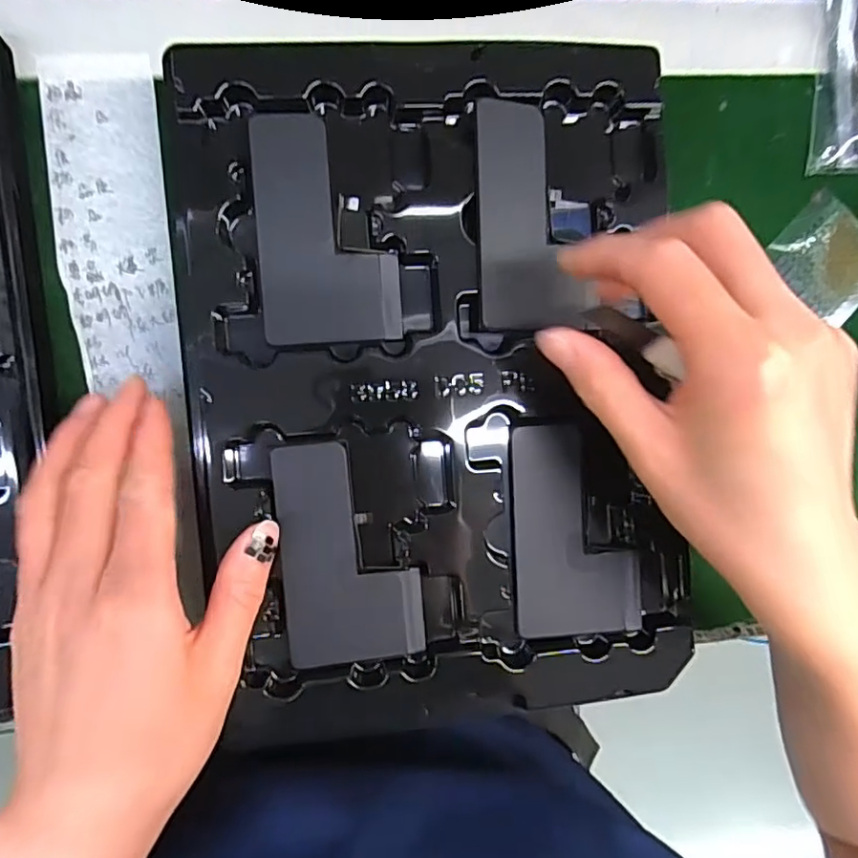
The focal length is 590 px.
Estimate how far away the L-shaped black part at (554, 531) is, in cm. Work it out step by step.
Opposite edges: (569, 424), (579, 637)
True size ≈ 9.6 cm
Apparent size = √((579 − 569)² + (637 − 424)²) = 213 px
Depth = focal length × true size / apparent size = 590 × 9.6 / 213 = 26.6 cm
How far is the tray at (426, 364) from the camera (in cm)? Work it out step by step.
Opposite edges: (426, 44), (426, 725)
True size ≈ 29.6 cm
Apparent size = 725 − 44 = 681 px
Depth = focal length × true size / apparent size = 590 × 29.6 / 681 = 25.6 cm
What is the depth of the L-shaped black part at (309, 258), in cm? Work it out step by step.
Opposite edges: (313, 115), (331, 344)
True size ≈ 9.8 cm
Apparent size = √((331 − 313)² + (344 − 115)²) = 230 px
Depth = focal length × true size / apparent size = 590 × 9.8 / 230 = 25.1 cm
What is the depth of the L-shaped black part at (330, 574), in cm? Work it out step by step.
Opposite edges: (337, 441), (358, 662)
True size ≈ 9.6 cm
Apparent size = √((358 − 337)² + (662 − 441)²) = 222 px
Depth = focal length × true size / apparent size = 590 × 9.6 / 222 = 25.5 cm
